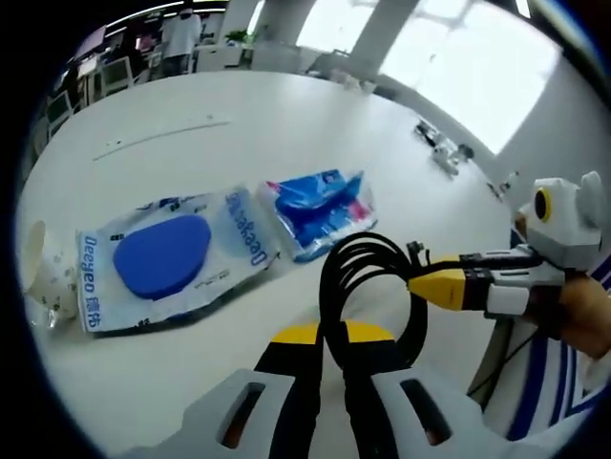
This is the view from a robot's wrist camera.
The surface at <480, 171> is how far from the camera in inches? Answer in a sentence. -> Relative to the camera, the surface at <480, 171> sits at a depth of 41.3 inches.
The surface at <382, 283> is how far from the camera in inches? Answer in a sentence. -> Relative to the camera, the surface at <382, 283> sits at a depth of 8.6 inches.
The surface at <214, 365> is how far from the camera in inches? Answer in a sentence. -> Relative to the camera, the surface at <214, 365> sits at a depth of 4.5 inches.
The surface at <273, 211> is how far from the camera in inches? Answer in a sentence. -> Relative to the camera, the surface at <273, 211> sits at a depth of 7.1 inches.
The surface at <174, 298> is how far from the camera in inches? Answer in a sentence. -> Relative to the camera, the surface at <174, 298> sits at a depth of 4.9 inches.
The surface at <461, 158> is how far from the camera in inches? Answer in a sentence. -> Relative to the camera, the surface at <461, 158> sits at a depth of 36.8 inches.
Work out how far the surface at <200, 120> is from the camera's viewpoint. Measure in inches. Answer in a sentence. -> From the lens, the surface at <200, 120> is about 11.4 inches away.
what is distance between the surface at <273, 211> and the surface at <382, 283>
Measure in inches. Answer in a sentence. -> From the surface at <273, 211> to the surface at <382, 283> it is 5.5 inches.
